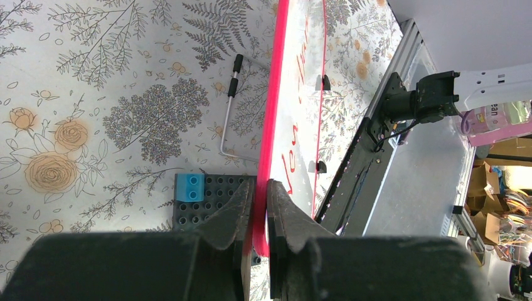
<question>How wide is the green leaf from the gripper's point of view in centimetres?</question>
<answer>No green leaf in view, so I can't say.</answer>
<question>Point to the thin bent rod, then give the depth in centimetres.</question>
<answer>(x=233, y=84), 37.8 cm</answer>
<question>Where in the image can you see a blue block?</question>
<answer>(x=190, y=187)</answer>
